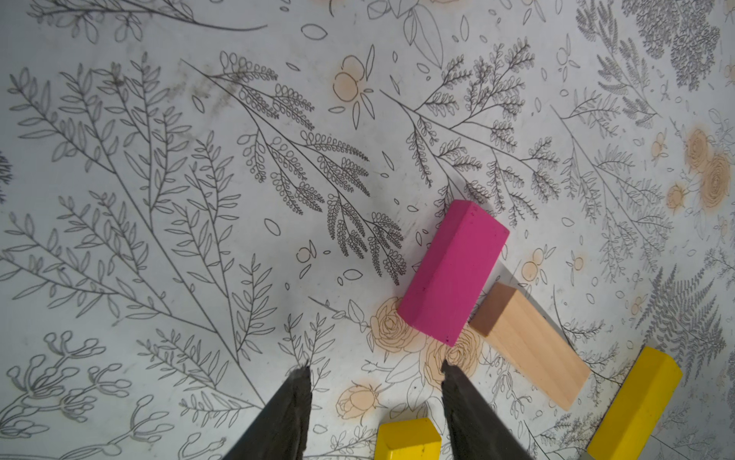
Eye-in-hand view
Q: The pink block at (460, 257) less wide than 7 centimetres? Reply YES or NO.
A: YES
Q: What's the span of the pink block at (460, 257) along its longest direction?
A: About 6.0 centimetres, I think.
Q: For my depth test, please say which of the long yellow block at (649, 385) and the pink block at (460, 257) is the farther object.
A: Farther: the long yellow block
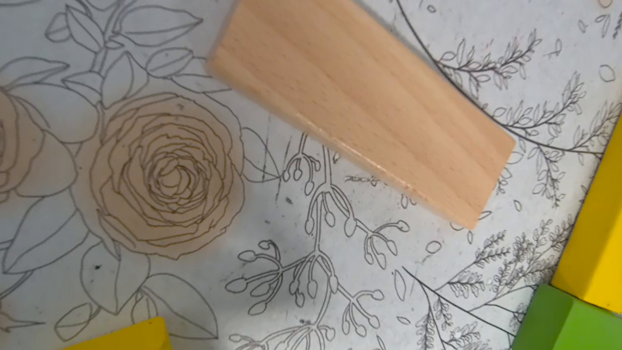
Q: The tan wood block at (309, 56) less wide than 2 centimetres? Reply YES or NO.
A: NO
